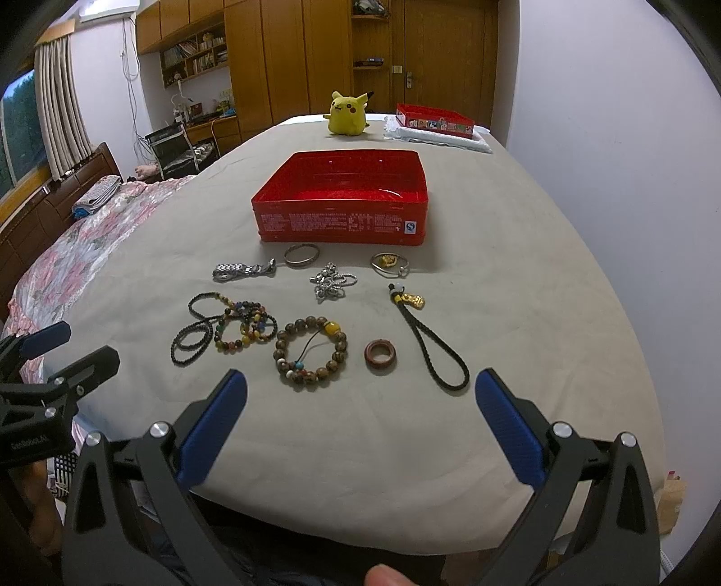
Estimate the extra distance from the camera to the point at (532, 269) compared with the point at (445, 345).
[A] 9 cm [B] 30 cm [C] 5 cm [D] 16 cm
[A] 9 cm
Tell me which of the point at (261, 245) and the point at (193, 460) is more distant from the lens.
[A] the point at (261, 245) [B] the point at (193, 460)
[A] the point at (261, 245)
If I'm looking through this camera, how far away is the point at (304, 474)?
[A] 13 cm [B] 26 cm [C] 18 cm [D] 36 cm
[C] 18 cm
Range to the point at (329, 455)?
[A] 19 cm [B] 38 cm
[A] 19 cm
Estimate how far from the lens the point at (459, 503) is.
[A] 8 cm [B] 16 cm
[B] 16 cm
